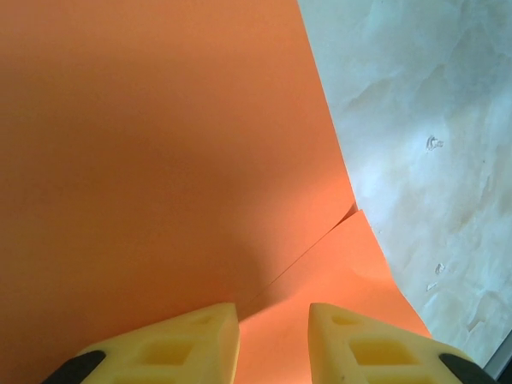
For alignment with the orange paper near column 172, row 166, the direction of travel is left.
